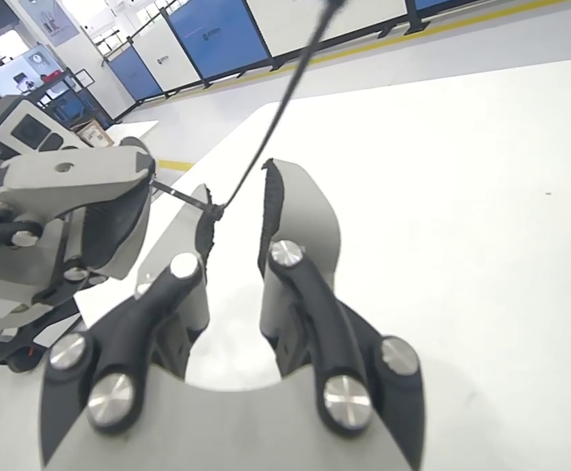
Question: What distance separates the surface at (245, 359) from the camera?
Answer: 30.0 cm

Question: What distance separates the surface at (368, 234) from the camera?
Answer: 33.3 cm

Question: What distance separates the surface at (41, 30) from the camera?
Answer: 235.0 cm

Question: What distance separates the surface at (442, 205) from the camera?
Answer: 31.7 cm

Question: What distance separates the surface at (570, 103) from the camera?
Answer: 33.1 cm

Question: What distance separates the surface at (310, 236) from the camera?
Answer: 9.9 cm

Question: The surface at (510, 463) is how far from the camera?
Answer: 19.7 cm

